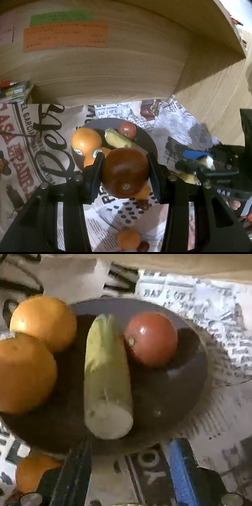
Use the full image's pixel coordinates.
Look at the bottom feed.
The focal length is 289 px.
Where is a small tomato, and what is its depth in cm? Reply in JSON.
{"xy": [153, 339], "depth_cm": 23.4}
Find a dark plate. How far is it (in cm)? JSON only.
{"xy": [179, 394], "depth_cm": 23.0}
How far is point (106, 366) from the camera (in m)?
0.21
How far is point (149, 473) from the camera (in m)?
0.20
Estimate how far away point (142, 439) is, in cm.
19.7
